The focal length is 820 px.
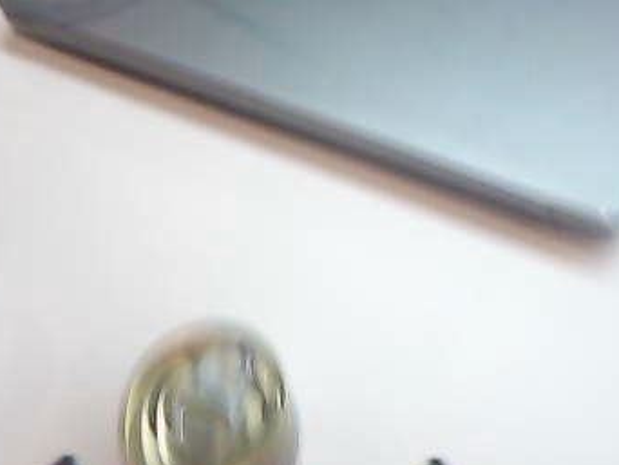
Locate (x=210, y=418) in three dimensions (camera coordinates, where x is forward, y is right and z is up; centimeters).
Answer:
(26.1, -3.0, -5.7)

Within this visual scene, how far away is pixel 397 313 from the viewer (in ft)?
1.033

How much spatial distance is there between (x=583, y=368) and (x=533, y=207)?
0.213 ft

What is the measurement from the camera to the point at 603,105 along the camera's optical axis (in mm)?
335

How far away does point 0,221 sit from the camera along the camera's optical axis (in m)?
0.363

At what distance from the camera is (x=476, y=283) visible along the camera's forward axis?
0.319 m

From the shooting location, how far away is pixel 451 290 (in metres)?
0.318

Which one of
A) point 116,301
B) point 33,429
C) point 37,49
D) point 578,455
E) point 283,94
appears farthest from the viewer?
point 37,49

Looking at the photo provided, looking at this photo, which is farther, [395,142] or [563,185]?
[395,142]

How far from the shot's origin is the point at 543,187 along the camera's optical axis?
0.315 meters

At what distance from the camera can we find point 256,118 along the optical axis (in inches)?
15.02

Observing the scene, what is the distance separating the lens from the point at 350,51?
0.370 meters

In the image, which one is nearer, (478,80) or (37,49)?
(478,80)

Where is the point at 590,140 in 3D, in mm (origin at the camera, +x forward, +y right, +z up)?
(325, 113, 37)

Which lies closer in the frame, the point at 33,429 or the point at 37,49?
the point at 33,429

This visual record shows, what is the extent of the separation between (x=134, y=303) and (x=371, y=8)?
6.93 inches

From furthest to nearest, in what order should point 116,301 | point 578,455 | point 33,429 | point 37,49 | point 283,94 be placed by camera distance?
point 37,49 > point 283,94 > point 116,301 > point 33,429 > point 578,455

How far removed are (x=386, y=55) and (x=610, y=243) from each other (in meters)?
0.127

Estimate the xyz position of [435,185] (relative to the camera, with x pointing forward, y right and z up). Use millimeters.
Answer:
(348, 54, 20)

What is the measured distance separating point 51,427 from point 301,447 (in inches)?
3.59

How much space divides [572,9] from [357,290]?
16.8 centimetres

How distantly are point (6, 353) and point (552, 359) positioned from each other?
20.6 cm

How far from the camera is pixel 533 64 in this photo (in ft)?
1.158
